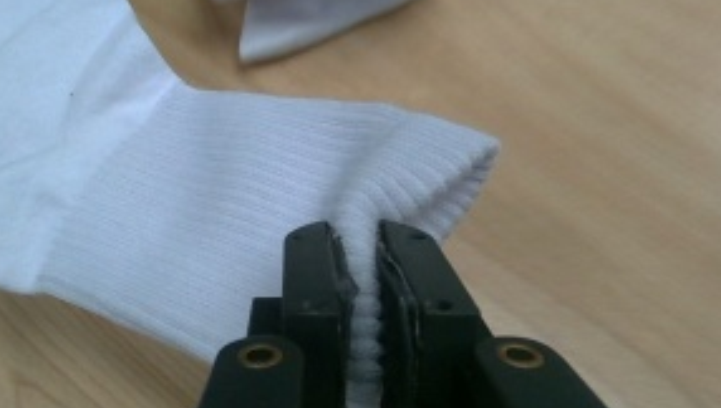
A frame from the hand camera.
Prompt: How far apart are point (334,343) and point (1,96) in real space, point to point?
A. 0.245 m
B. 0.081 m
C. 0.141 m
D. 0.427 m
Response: C

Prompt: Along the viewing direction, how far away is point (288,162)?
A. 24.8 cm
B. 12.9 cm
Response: B

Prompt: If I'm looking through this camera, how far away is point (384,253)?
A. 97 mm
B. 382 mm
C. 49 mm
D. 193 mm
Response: A

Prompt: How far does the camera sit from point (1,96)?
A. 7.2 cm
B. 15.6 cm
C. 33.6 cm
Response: B

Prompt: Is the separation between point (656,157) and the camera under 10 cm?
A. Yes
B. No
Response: B

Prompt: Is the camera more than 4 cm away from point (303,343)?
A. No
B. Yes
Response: B

